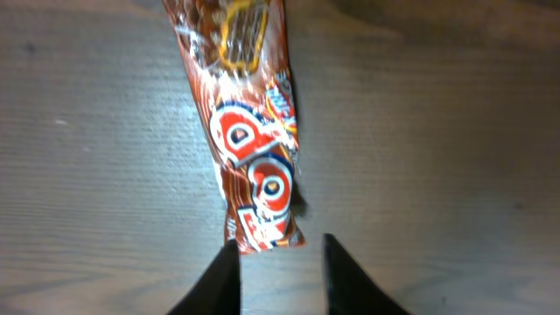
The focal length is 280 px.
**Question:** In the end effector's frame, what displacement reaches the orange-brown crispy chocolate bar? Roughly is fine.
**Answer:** 18 mm to the left, 70 mm up, 43 mm forward

